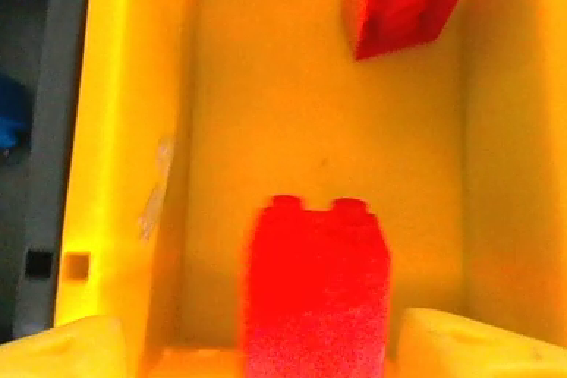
If the image is split into two equal columns numbered 0 and 1 from the right, which holds the yellow container at (115, 138), column 1 or column 0? -> column 1
For someone looking through this camera's viewfinder, is the yellow container at (115, 138) on their left or right? -> left
